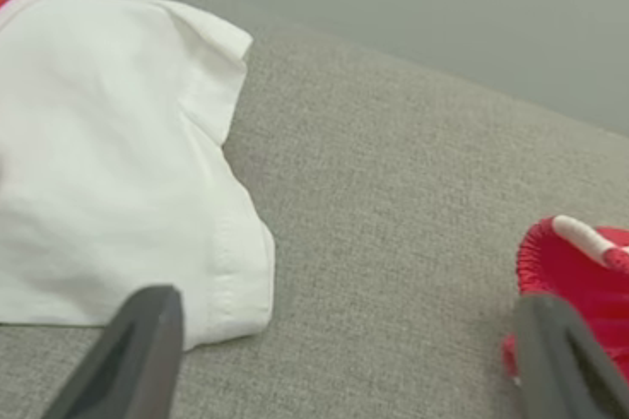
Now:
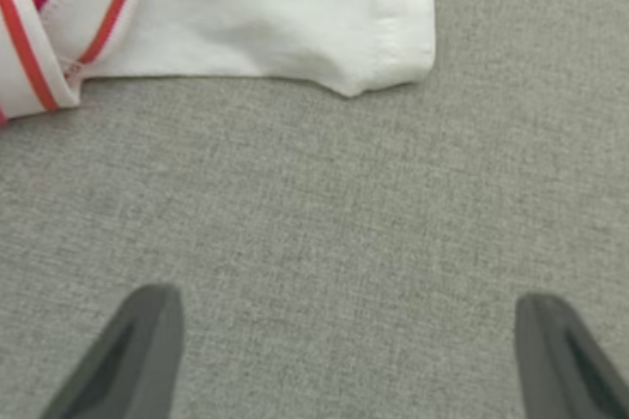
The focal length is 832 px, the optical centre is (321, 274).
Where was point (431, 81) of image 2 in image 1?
[269, 333]
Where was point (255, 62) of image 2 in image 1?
[84, 312]
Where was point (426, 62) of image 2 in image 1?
[262, 318]
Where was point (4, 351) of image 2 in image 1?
out of view
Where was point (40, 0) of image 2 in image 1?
out of view
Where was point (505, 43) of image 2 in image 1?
[350, 291]
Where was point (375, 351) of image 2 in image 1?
out of view
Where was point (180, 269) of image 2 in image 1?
out of view
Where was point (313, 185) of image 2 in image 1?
out of view
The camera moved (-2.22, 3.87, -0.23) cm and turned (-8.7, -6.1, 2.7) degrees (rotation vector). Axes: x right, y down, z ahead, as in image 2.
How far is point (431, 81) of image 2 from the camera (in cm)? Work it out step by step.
Match in image 1: (269, 333)
Lens distortion: small
With the camera's turn undone = (269, 333) rotated by (8.7, 6.1, -2.7) degrees = (358, 207)
Disparity in y = 207 − 81 = 126 px
Pixels from centre = 207 − 274 = -67 px
Depth = (focal length × move down − pixels from centre × move ahead) / disparity = (832 × 3.87 − (-67) × (-0.23)) / 126 = (3219.84 − 15.41) / 126 = 3204.43 / 126 = 25.4 cm
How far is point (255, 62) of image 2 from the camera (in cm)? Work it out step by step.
Match in image 1: (84, 312)
Lens distortion: small
With the camera's turn undone = (84, 312) rotated by (8.7, 6.1, -2.7) degrees = (176, 195)
Disparity in y = 195 − 62 = 133 px
Pixels from centre = 195 − 274 = -79 px
Depth = (focal length × move down − pixels from centre × move ahead) / disparity = (832 × 3.87 − (-79) × (-0.23)) / 133 = (3219.84 − 18.17) / 133 = 3201.67 / 133 = 24.1 cm
